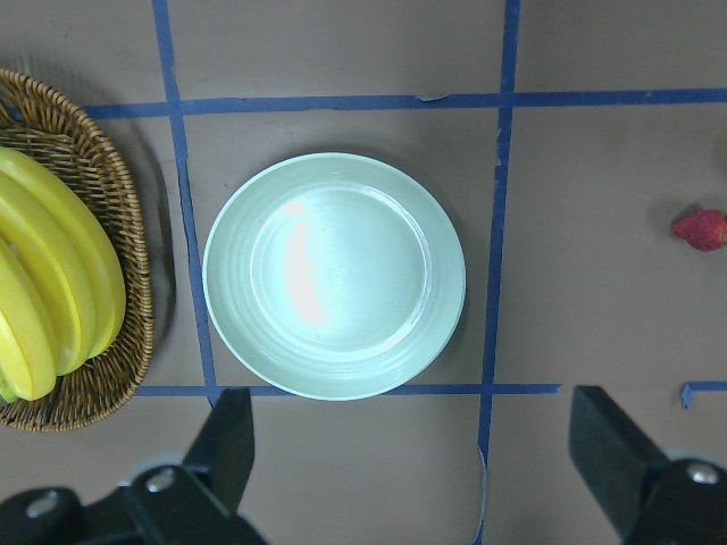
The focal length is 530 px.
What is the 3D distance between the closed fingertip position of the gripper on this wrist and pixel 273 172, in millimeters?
254

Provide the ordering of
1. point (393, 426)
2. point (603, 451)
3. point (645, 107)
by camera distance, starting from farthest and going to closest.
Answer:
point (393, 426) > point (645, 107) > point (603, 451)

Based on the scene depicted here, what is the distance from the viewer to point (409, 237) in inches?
15.80

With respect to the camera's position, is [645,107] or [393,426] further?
[393,426]

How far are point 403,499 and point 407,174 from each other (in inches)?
11.94

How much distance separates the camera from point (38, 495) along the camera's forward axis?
3.66 inches

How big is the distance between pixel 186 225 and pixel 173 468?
1.089 feet

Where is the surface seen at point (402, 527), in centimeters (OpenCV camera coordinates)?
(2.9, 24.6, 50.8)

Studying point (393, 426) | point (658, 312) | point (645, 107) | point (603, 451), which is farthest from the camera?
point (393, 426)

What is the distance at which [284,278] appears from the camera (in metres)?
0.415

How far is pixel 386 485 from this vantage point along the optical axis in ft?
1.614

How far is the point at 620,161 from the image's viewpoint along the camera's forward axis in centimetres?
39.0

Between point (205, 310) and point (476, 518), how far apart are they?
1.043 ft

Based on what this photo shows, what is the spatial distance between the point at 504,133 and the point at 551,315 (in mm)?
152

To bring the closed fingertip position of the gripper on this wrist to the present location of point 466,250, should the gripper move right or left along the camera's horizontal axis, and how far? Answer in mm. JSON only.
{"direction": "right", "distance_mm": 62}

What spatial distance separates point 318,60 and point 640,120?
233 millimetres

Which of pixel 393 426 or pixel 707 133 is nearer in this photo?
pixel 707 133

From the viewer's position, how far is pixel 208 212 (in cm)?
40.7

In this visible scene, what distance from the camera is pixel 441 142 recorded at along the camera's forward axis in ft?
1.270

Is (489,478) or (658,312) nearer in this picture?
(658,312)

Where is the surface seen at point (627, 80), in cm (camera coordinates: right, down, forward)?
(17.8, -13.3, 37.1)

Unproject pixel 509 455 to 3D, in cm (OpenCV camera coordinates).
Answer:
(12.3, 16.7, 47.8)

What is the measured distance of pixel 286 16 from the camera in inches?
14.20

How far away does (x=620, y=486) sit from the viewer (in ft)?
0.377

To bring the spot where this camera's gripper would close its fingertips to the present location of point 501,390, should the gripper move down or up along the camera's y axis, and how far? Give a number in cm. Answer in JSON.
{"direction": "down", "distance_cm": 6.4}

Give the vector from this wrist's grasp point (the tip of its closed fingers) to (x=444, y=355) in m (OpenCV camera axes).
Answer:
(0.049, 0.033, 0.286)

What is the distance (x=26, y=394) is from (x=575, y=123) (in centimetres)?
41.7
